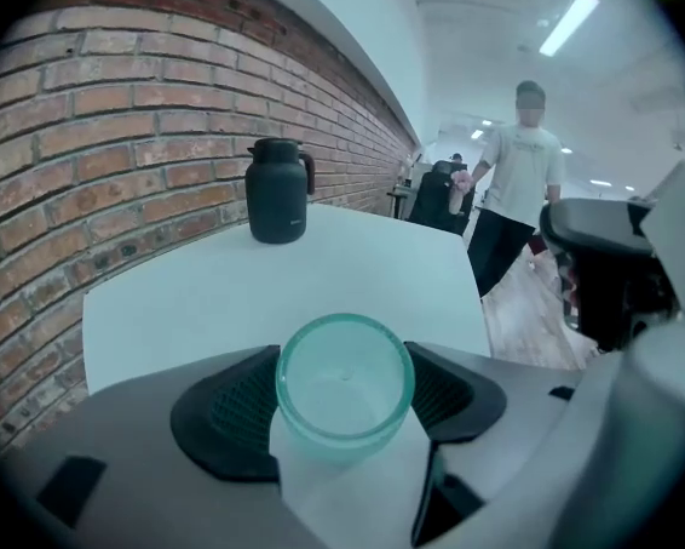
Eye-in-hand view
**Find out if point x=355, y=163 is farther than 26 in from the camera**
yes

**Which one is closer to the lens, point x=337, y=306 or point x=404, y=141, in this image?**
point x=337, y=306

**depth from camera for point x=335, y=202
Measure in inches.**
35.9

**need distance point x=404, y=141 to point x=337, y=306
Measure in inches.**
94.0

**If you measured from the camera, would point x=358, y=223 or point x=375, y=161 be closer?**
point x=358, y=223

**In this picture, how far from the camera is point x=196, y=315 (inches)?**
8.0

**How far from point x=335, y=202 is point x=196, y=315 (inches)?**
33.3

